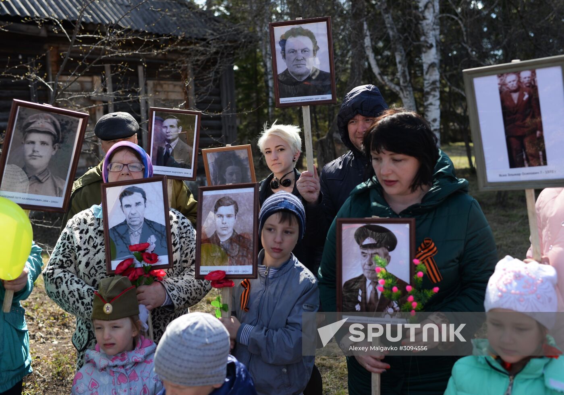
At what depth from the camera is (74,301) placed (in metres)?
2.66

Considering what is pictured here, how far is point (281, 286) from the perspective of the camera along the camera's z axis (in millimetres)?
2625

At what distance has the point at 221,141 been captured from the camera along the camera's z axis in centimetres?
1274

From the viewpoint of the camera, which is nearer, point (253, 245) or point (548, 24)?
point (253, 245)

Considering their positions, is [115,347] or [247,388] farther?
[115,347]

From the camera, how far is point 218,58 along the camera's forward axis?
453 inches

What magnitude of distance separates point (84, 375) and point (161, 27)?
970cm

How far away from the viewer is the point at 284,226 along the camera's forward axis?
2.69m

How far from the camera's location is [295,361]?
2586 mm

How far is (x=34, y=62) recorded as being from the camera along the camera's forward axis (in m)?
10.1

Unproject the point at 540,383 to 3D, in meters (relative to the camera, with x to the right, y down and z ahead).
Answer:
(0.92, 0.66, 1.93)

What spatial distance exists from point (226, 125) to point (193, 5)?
2817 millimetres

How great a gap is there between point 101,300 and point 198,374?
799mm

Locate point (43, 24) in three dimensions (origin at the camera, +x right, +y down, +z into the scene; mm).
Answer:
(-4226, -3065, 9539)

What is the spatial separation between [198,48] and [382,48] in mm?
5701

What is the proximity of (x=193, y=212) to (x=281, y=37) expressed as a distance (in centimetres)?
140

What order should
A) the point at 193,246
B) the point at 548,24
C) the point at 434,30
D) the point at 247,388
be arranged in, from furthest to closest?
the point at 548,24 > the point at 434,30 > the point at 193,246 > the point at 247,388

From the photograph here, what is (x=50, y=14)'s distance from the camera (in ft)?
29.8

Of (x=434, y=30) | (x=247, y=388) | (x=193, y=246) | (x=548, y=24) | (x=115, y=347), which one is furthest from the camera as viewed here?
(x=548, y=24)

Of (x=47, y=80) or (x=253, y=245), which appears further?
(x=47, y=80)

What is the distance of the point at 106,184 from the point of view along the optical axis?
2.67 m

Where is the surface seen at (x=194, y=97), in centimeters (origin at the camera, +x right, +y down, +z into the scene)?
(-183, -209, 1128)

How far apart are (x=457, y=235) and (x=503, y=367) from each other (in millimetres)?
533
